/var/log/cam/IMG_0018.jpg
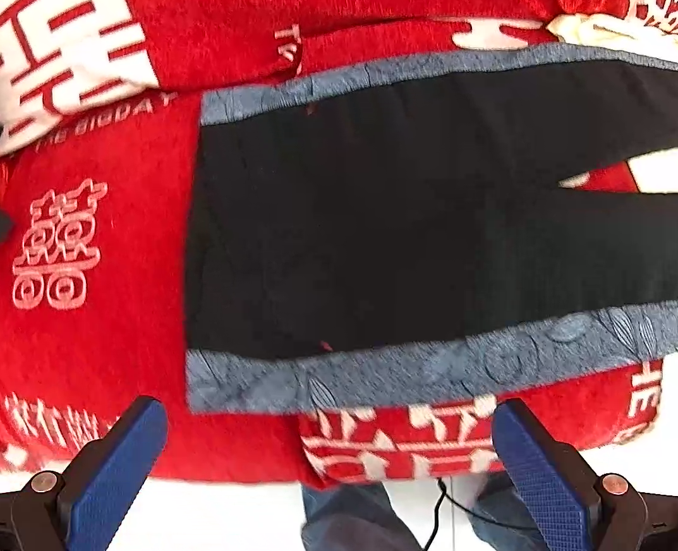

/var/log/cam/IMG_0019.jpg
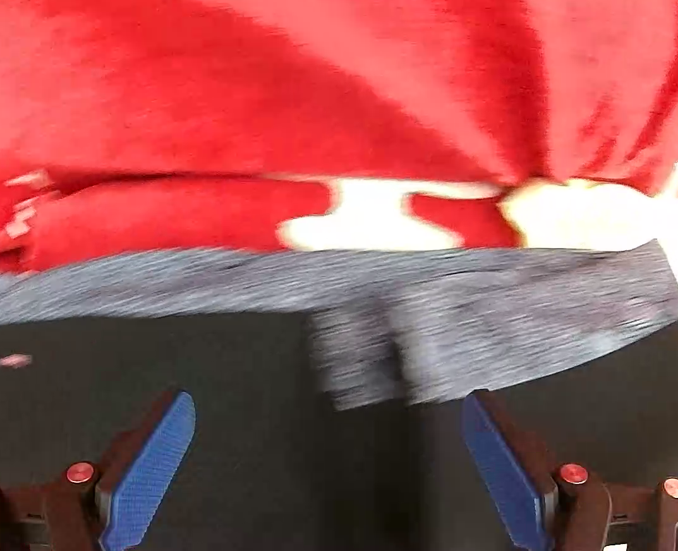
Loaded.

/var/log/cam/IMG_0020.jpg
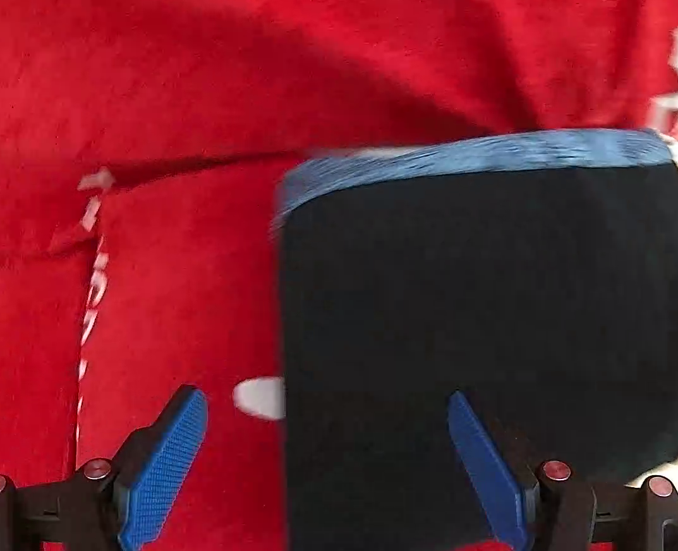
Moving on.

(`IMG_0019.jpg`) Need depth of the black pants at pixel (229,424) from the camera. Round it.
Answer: About 17 centimeters from the camera.
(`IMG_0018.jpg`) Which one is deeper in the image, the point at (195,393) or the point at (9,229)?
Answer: That would be the point at (9,229).
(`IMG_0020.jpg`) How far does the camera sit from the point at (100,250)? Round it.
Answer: Maybe 29 centimeters.
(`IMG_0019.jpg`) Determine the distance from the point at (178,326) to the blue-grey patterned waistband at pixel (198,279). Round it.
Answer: Straight line: 3 centimeters.
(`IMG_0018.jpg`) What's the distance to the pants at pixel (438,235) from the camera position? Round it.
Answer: Close to 32 centimeters.
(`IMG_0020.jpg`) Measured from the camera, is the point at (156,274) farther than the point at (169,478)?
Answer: yep
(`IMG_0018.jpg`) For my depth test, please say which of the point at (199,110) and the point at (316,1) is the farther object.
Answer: It would be the point at (199,110).
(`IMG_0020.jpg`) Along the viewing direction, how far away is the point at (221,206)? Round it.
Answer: The camera is 28 centimeters from the point at (221,206).
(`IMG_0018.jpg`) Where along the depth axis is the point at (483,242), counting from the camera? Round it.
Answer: I'd estimate 31 centimeters.
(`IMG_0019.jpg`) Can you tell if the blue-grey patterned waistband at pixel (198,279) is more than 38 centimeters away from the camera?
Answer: nope
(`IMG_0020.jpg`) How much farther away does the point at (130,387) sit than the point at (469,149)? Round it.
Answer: The point at (130,387) is farther by 4 centimeters.
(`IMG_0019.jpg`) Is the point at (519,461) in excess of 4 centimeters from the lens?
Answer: yep
